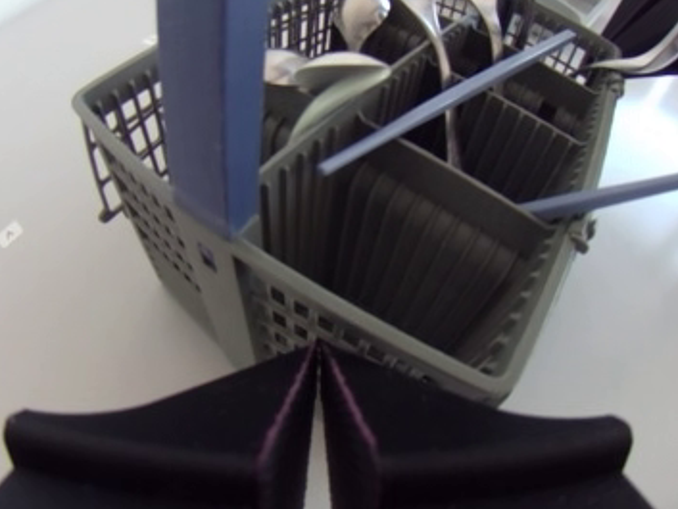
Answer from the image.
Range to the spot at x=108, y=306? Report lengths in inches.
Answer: about 8 in
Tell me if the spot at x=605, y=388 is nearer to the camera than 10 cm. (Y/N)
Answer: N
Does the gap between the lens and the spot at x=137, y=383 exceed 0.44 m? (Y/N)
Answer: N
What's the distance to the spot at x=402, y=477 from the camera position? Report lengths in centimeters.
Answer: about 4 cm
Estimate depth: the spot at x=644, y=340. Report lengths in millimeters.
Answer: about 222 mm
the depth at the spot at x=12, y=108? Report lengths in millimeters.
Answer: about 285 mm
